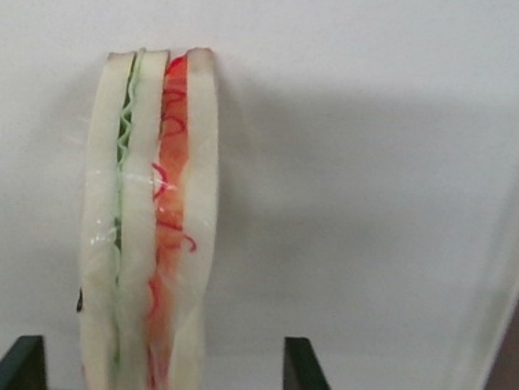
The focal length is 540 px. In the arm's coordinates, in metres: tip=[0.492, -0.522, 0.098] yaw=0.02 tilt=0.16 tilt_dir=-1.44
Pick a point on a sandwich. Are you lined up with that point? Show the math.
Sandwich: pixel (146, 258)
Going straight down, the gripper lands at: (168, 342)
Gap right in the image ≈ -0.008 m
Gap up in the image ≈ 0.020 m
Image right, in the arm's axes = (cos(yaw), sin(yaw)) = (cos(0.02), sin(0.02)) = (1.000, 0.020)
Image up, in the arm's axes = (-sin(yaw), cos(yaw)) = (-0.020, 1.000)
Move = gap right * image right + gap up * image up = -0.008 * (1.000, 0.020) + 0.020 * (-0.020, 1.000) = (-0.008, 0.020) m
New position = tip + move = (0.492, -0.522) + (-0.008, 0.020) = (0.484, -0.502) m
Distance to move = sqrt((-0.008)^2 + 0.020^2) = 0.022 m
Lined up (within 0.02 m)? 0.022 >= 0.02, so no
